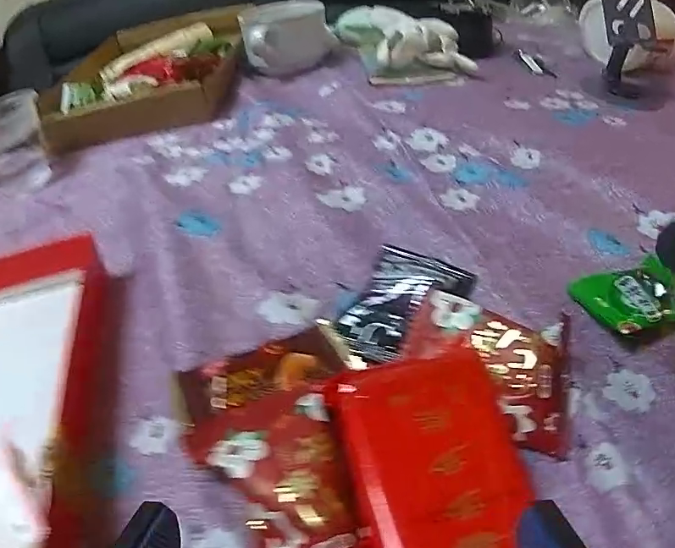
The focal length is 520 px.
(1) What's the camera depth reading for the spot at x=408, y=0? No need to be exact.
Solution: 132 centimeters
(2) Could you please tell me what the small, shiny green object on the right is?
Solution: A green wrapped packet.
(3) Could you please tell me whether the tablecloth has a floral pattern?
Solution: Yes, it does.
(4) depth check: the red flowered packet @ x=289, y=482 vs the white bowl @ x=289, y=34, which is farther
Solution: The white bowl
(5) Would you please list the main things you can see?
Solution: Snack packets, red packages, a cardboard box with items inside, a white cup, and a patterned cloth.
